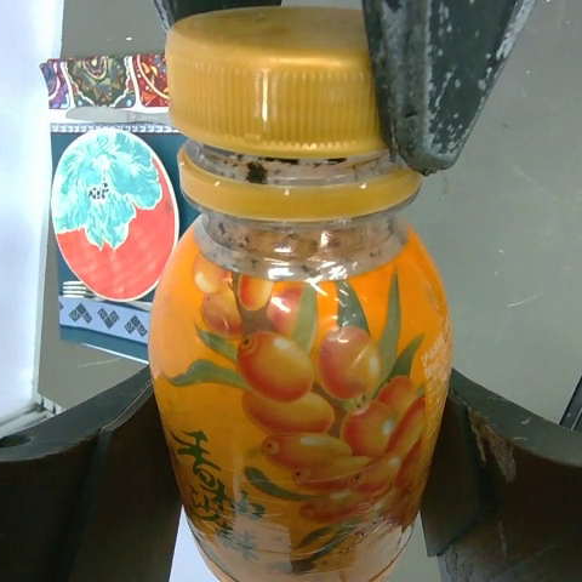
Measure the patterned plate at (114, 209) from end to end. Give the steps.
True size ~ 21.7 cm
Edges: (95, 130), (134, 298)
Size in the image = sqrt((134 - 95)**2 + (298 - 130)**2) = 172 px
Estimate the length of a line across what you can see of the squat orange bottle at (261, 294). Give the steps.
True size ~ 5.1 cm
Edges: (157, 294), (443, 294)
Size in the image = 443 - 157 = 286 px
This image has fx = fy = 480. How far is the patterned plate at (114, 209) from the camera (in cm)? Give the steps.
Depth = focal length * true size / size in the image = 480 * 21.7 / 172 = 60.6 cm
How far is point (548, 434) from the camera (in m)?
0.075
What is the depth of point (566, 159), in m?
0.400
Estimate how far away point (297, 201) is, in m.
0.064
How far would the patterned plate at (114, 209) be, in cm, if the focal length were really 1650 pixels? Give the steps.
Depth = focal length * true size / size in the image = 1650 * 21.7 / 172 = 208.2 cm
